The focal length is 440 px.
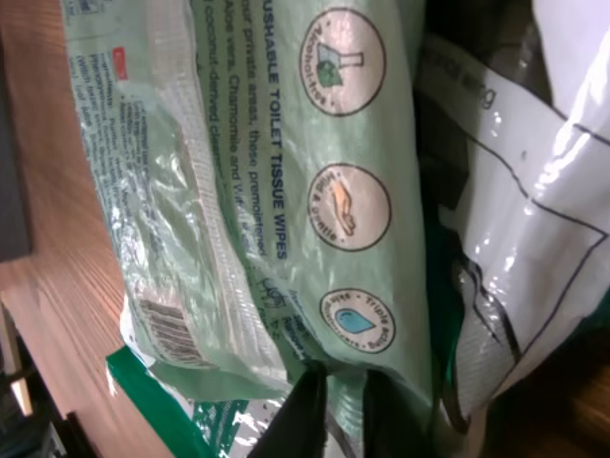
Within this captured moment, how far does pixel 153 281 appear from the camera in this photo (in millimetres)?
104

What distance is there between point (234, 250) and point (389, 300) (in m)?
0.031

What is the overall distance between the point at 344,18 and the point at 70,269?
32.8cm

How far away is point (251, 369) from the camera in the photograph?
0.314 feet

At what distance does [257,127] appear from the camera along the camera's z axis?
69 millimetres

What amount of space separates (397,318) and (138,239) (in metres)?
0.065

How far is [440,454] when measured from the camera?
72mm

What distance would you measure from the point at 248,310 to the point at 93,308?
255mm

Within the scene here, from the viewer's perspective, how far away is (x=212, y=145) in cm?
7.4

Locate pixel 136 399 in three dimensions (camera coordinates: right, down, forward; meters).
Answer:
(-0.069, 0.070, 0.186)

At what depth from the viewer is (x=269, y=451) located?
0.061 meters

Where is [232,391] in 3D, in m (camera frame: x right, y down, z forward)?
(-0.018, 0.041, 0.114)

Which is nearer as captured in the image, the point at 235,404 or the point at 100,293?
the point at 235,404

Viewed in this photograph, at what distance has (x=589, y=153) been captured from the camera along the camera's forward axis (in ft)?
0.152

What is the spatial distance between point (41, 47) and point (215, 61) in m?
0.255

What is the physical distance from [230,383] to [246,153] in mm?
66

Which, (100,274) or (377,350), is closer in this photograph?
(377,350)

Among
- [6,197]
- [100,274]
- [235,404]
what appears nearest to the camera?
[235,404]

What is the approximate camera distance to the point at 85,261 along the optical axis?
0.956 ft

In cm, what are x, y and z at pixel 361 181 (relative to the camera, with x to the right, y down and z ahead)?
(0.8, -0.7, 6.1)

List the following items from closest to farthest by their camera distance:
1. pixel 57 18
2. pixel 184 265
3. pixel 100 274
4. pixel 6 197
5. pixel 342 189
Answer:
pixel 342 189 → pixel 184 265 → pixel 57 18 → pixel 100 274 → pixel 6 197

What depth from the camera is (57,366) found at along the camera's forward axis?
1.549ft

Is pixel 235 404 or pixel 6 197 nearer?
pixel 235 404
